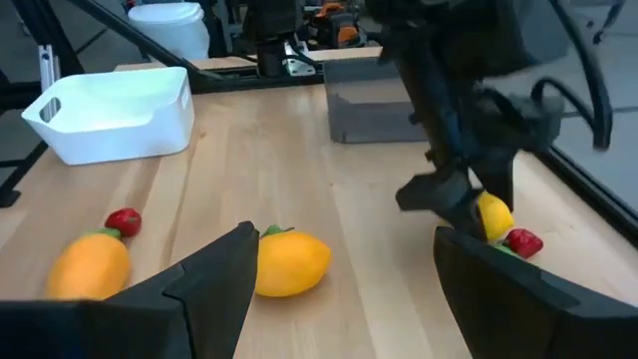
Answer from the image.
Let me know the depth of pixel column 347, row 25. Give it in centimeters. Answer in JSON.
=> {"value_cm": 212.3}
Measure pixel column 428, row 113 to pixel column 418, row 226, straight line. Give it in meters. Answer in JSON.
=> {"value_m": 0.136}
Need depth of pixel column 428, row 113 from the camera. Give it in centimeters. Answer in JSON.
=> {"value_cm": 29.6}
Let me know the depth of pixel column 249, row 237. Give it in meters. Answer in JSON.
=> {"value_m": 0.091}
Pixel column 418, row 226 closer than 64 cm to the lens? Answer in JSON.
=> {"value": true}
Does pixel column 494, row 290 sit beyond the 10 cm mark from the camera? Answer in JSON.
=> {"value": false}
